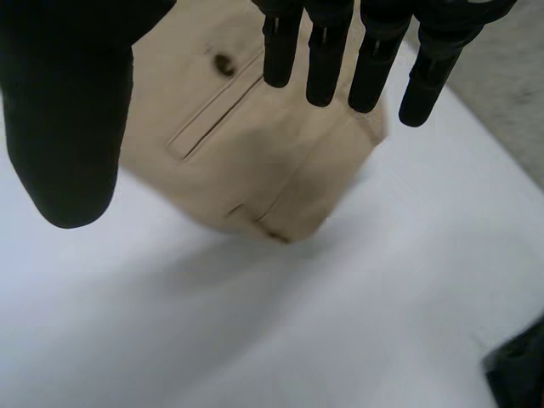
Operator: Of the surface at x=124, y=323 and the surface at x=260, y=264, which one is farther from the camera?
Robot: surface at x=260, y=264
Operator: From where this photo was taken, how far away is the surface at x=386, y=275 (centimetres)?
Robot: 28.6
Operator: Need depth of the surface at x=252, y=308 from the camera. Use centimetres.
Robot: 22.8
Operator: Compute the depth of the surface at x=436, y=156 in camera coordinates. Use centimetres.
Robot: 45.7
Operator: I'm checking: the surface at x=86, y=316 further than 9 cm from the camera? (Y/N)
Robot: Y.
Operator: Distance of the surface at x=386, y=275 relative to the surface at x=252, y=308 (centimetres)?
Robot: 12.6
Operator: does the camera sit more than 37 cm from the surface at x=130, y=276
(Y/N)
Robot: N.
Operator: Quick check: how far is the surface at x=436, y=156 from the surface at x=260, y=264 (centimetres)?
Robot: 33.5
